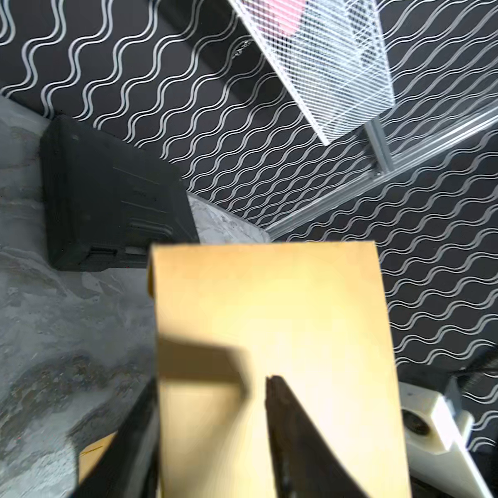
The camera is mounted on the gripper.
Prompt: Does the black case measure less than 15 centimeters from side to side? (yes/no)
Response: no

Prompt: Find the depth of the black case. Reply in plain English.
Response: From the viewpoint of this photo, the black case is 36.4 centimeters away.

